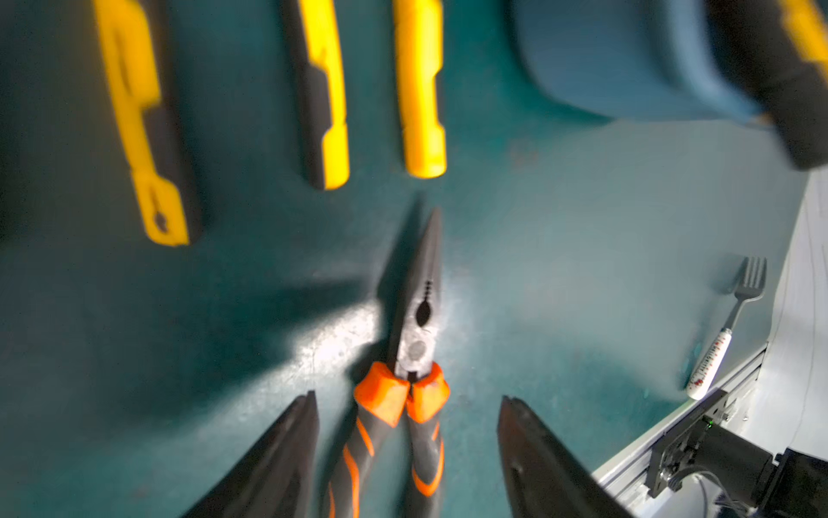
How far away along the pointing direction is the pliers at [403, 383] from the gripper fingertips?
2.3cm in the pointing direction.
